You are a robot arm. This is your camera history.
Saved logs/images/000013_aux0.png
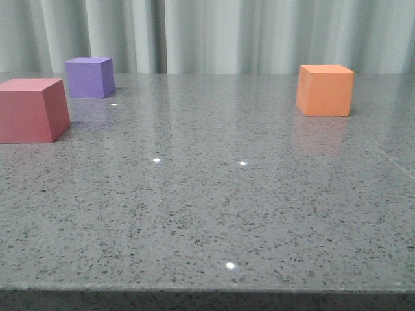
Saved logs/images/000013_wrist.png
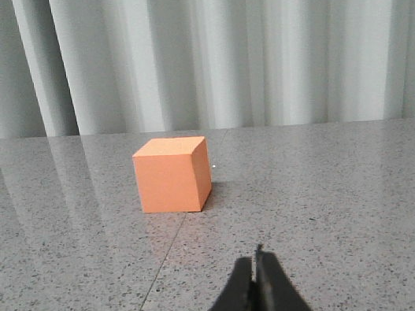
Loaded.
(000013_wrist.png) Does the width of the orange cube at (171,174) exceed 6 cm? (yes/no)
Yes.
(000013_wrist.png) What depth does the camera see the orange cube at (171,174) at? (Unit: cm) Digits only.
38.0
